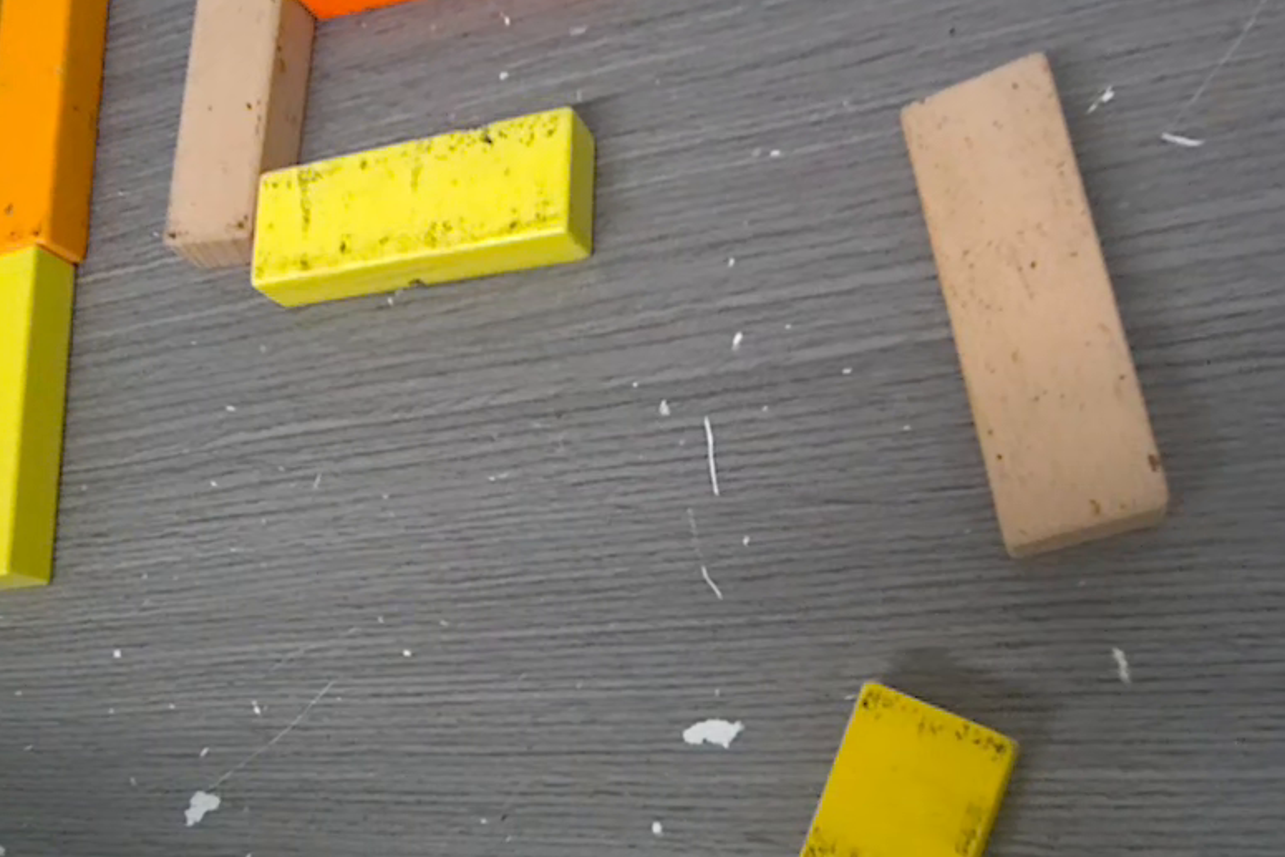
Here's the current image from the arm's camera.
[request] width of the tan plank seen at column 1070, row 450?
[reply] Around 0.030 m
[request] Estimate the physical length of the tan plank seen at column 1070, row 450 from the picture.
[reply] Around 0.090 m
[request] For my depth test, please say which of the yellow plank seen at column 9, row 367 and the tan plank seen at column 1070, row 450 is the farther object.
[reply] The yellow plank
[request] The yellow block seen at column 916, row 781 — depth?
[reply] Around 0.208 m
